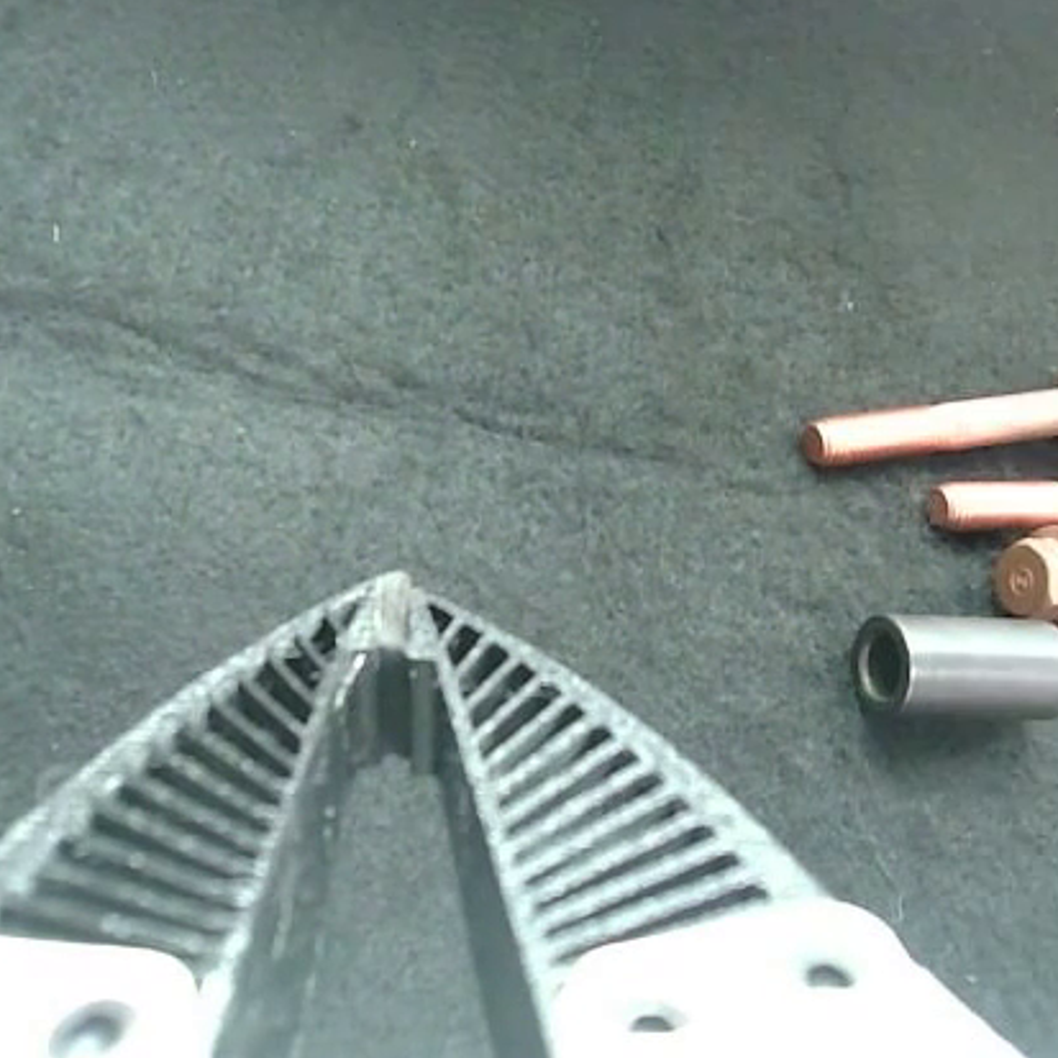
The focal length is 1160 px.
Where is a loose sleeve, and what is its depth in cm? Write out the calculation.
Pixel: (961, 667)
Opposite edges: (962, 717), (966, 617)
Size in the image = √((966 − 962)² + (717 − 617)²) = 100 px
Physical size ≈ 1.6 cm
Depth = focal length × physical size ÷ size in the image = 1160 × 1.6 ÷ 100 = 18.6 cm
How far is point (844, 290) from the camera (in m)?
0.238
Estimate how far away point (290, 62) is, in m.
0.230
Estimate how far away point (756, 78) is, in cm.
26.1
